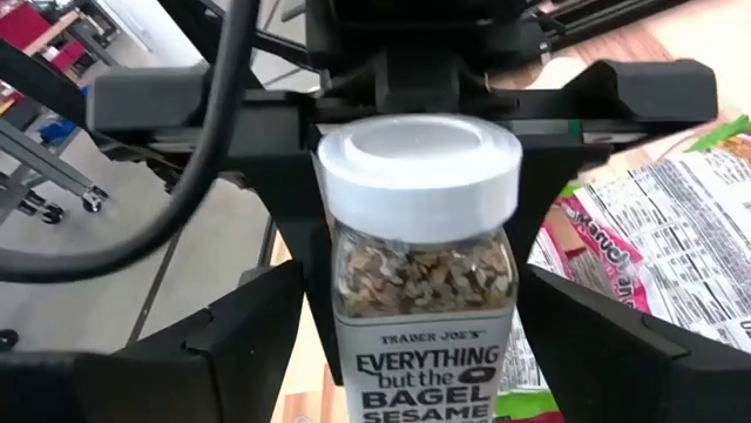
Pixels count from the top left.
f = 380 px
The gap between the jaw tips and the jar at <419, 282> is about 3 centimeters.
